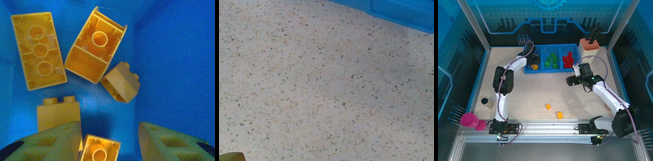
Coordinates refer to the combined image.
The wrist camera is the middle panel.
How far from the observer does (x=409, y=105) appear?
0.758 ft

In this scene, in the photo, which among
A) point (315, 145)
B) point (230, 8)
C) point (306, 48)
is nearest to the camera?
point (315, 145)

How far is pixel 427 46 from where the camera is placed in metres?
0.242

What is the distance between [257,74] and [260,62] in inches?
0.55

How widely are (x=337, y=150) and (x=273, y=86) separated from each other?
97mm

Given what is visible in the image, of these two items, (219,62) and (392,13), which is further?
(219,62)

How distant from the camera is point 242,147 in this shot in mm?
242

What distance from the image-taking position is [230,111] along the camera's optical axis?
0.252m

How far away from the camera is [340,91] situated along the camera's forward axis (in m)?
0.243

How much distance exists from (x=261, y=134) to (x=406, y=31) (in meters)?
0.194

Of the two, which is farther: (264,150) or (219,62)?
(219,62)

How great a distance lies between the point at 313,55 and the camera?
10.03 inches

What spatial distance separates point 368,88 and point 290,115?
0.089 meters

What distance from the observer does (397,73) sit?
0.240 meters

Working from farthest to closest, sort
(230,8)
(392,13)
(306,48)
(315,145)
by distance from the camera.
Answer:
(230,8)
(306,48)
(315,145)
(392,13)

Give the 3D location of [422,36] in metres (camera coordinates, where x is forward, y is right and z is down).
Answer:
(0.245, 0.108, -0.049)

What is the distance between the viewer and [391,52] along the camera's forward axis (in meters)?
0.246

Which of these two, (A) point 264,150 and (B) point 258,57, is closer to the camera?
(A) point 264,150

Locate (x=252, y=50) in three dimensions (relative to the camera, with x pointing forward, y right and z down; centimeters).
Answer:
(26.4, -8.3, -3.4)

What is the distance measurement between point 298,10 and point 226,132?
0.156m

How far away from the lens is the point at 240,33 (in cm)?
27.1

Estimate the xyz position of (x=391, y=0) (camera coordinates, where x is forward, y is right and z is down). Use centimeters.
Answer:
(19.7, 5.8, -7.2)
